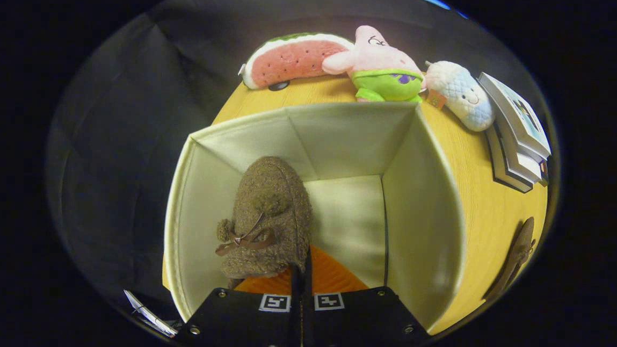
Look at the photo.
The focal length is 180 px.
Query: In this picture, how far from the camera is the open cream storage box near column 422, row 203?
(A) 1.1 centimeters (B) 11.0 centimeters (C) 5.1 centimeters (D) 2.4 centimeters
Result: B
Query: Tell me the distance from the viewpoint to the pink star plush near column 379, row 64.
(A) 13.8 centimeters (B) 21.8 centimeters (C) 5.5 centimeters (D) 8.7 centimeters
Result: B
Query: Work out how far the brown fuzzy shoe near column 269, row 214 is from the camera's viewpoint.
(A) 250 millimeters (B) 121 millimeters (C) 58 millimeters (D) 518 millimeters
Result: B
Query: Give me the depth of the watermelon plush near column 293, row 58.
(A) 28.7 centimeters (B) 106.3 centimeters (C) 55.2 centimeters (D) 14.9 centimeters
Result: A
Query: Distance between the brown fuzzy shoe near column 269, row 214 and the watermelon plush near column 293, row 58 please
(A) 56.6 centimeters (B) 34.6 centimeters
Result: B
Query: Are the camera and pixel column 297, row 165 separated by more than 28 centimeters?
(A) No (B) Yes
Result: A
